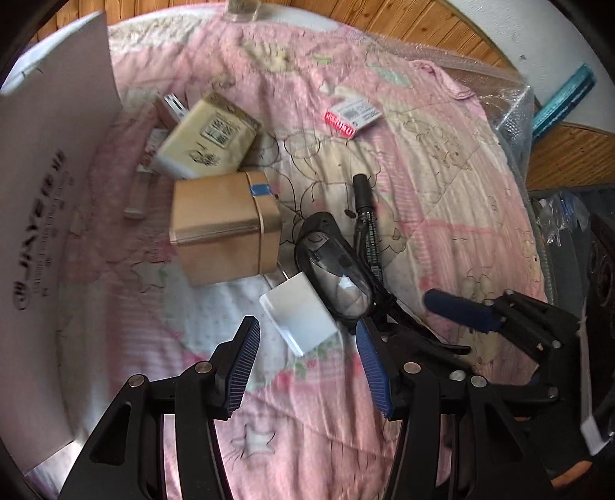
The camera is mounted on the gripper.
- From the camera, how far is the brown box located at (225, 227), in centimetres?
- roughly 10.3 cm
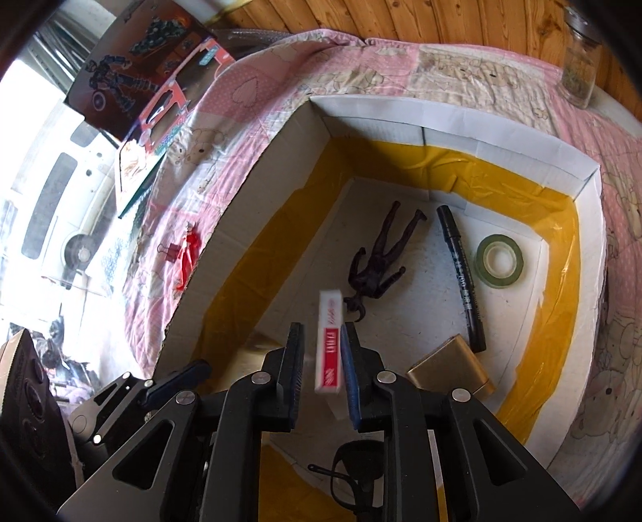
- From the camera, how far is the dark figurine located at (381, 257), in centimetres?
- roughly 21.9 cm
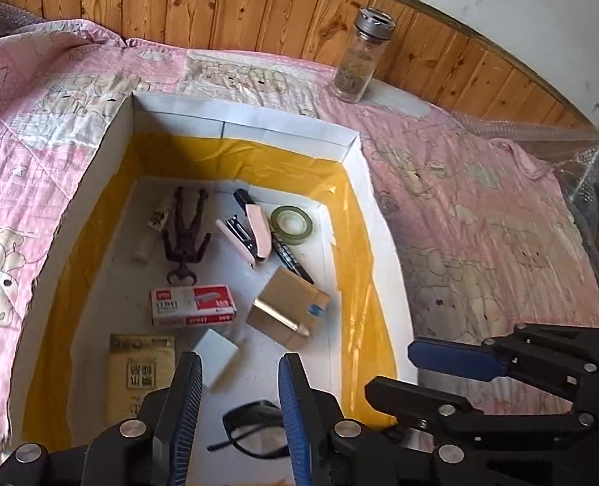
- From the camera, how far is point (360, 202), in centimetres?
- roughly 31.5 cm
